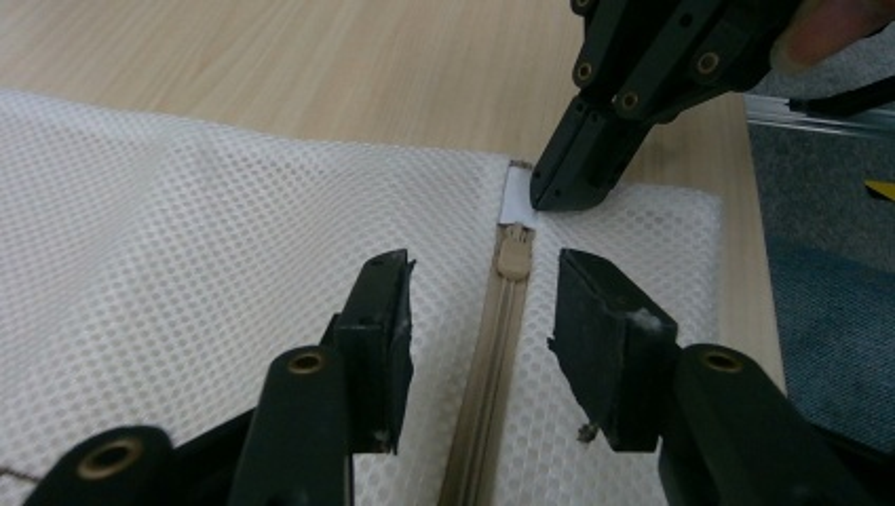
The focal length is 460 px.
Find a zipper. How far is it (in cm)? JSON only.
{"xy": [467, 483], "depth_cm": 12.9}
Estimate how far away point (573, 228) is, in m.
0.16
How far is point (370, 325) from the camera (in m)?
0.07
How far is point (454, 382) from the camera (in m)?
0.14
